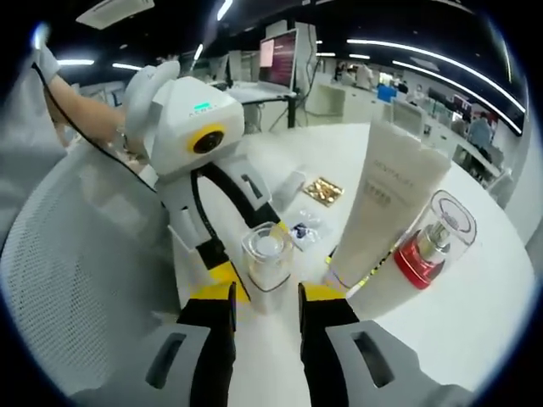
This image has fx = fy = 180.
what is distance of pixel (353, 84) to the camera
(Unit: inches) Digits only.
129.0
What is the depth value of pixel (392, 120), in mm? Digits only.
1471
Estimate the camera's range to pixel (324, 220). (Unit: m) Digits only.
0.281
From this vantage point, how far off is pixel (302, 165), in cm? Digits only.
40.9
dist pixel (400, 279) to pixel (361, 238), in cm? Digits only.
4.9
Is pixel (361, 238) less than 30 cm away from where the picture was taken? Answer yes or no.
yes
